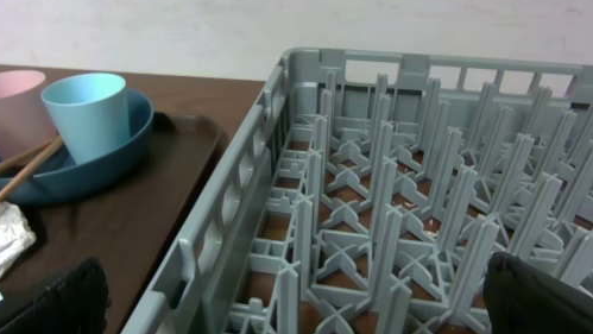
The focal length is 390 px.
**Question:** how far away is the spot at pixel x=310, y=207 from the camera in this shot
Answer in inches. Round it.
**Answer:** 9 in

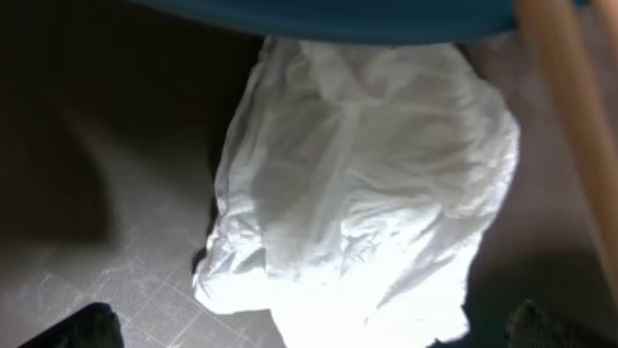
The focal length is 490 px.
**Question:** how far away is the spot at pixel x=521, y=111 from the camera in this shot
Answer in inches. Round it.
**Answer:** 5 in

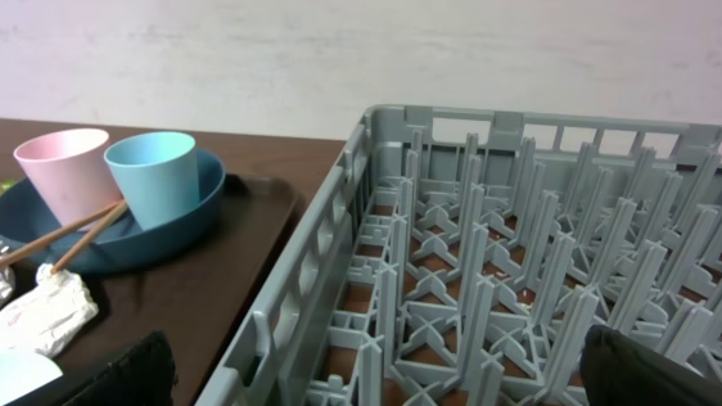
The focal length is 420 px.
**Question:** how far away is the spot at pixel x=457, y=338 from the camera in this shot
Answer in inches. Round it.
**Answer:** 11 in

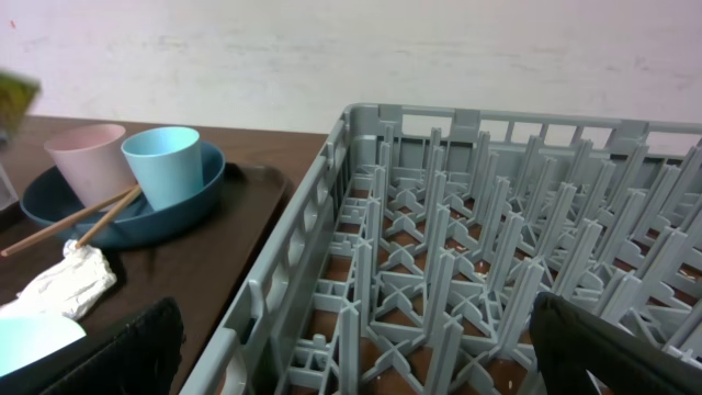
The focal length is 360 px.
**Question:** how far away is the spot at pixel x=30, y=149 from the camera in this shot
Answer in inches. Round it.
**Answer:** 22 in

